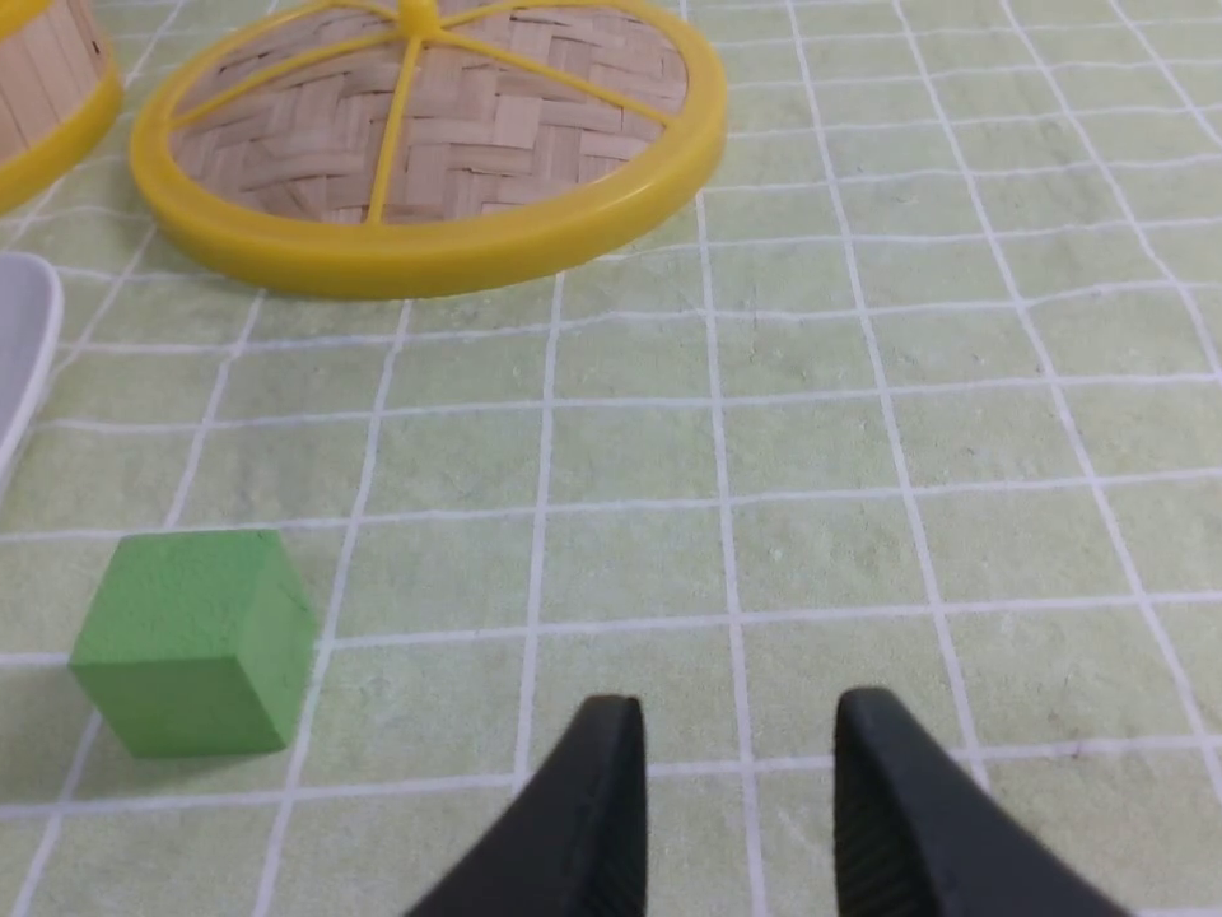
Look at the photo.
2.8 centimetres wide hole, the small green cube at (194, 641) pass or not No
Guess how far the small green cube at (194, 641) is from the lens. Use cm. 22.9
